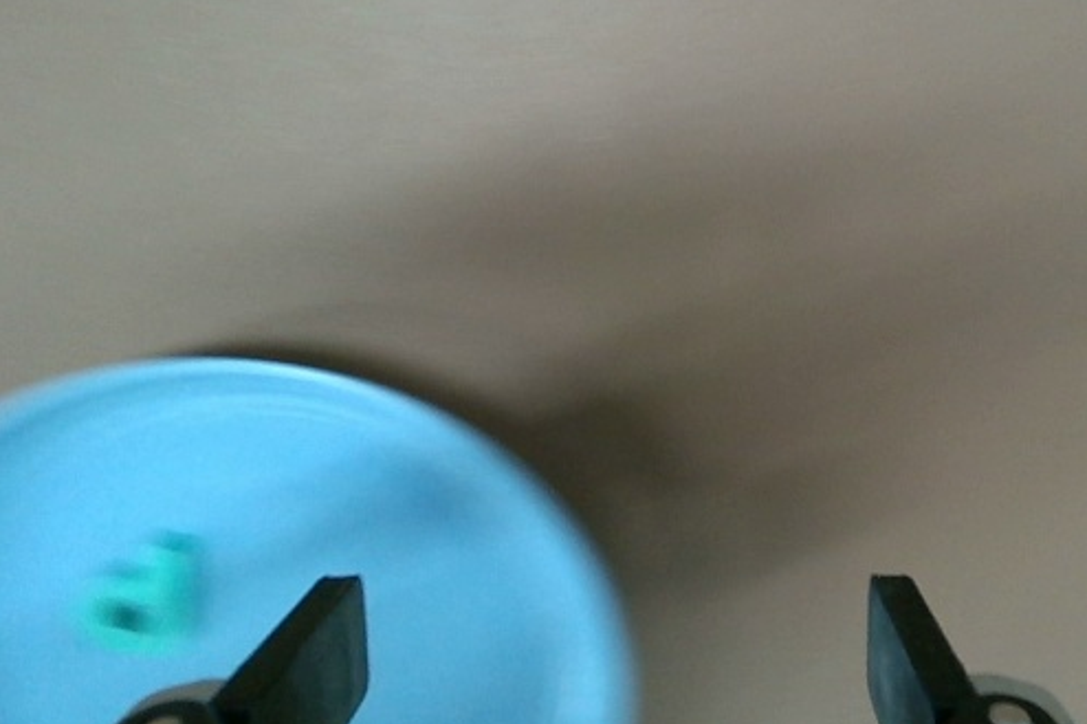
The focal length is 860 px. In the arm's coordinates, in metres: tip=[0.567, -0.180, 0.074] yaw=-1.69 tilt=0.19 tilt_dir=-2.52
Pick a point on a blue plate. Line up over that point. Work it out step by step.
Blue plate: pixel (302, 472)
Where the gripper would land: (599, 428)
Error right in the picture ≈ -0.079 m
Error up in the picture ≈ -0.003 m
Picture right, in the arm's axes = (cos(yaw), sin(yaw)) = (cos(-1.69), sin(-1.69)) = (-0.119, -0.993)
Picture up, in the arm's axes = (-sin(yaw), cos(yaw)) = (0.993, -0.119)
Move = error right × picture right + error up × picture up = -0.079 × (-0.119, -0.993) + (-0.003) × (0.993, -0.119) = (0.006, 0.079) m
New position = tip + move = (0.567, -0.180) + (0.006, 0.079) = (0.573, -0.101) m
Length of the move = √(0.006² + 0.079²) = 0.079 m
Lined up before the move (within 0.02 m)? 0.079 ≥ 0.02, so no
